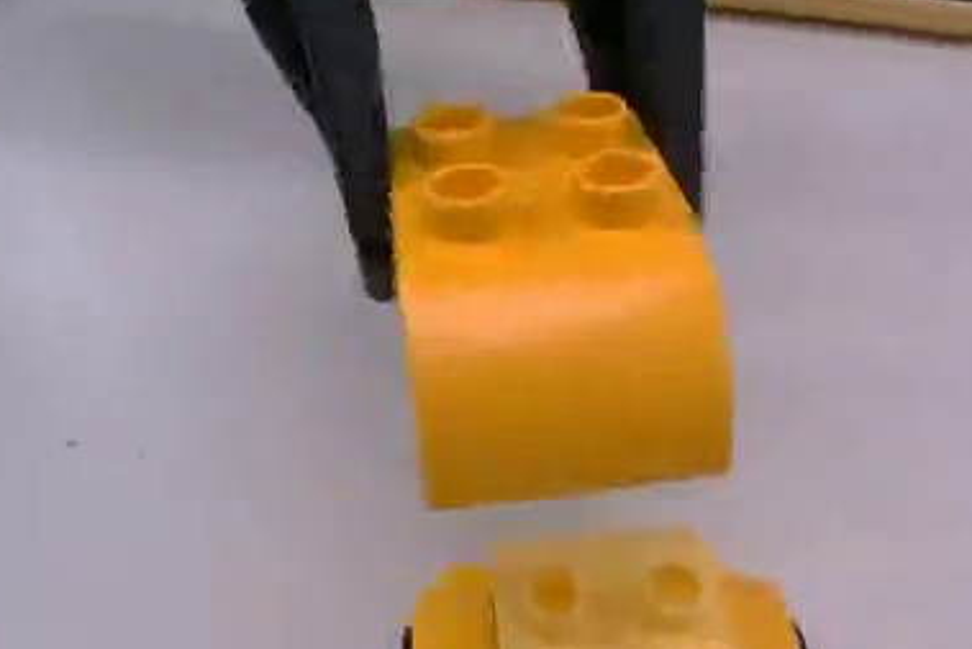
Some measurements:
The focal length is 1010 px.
Q: The yellow block at (x=570, y=352): how wide?
[A] 5.2 cm
[B] 3.1 cm
A: B
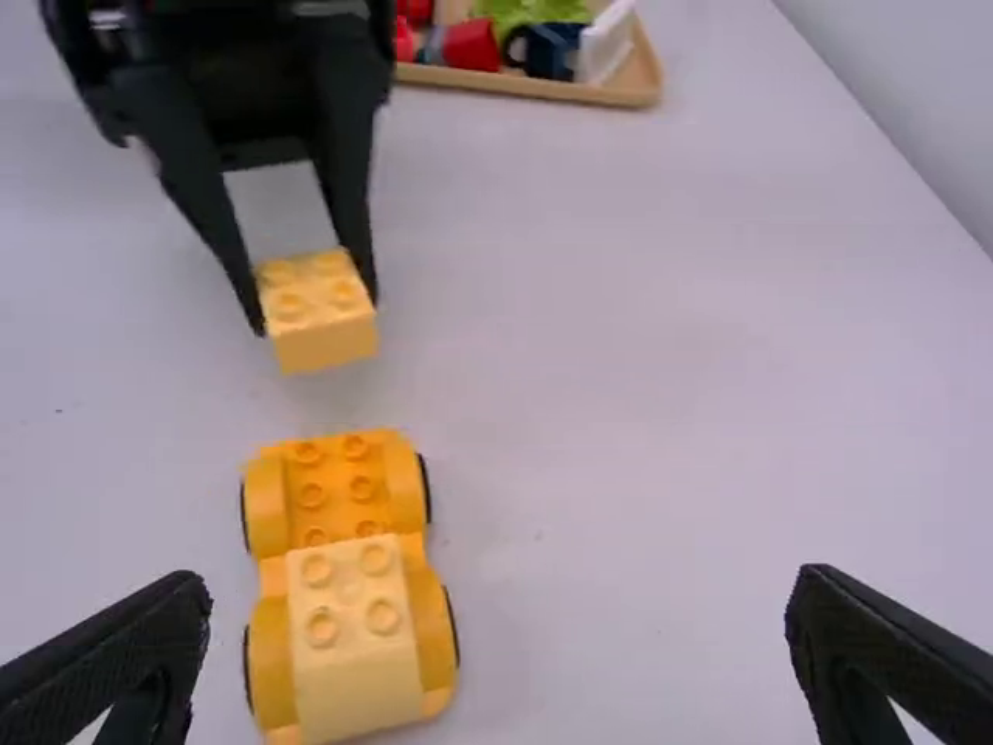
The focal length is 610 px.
Q: The held block at (x=317, y=314): how wide?
[A] 0.4 cm
[B] 0.7 cm
[C] 3.1 cm
[D] 1.5 cm
A: C
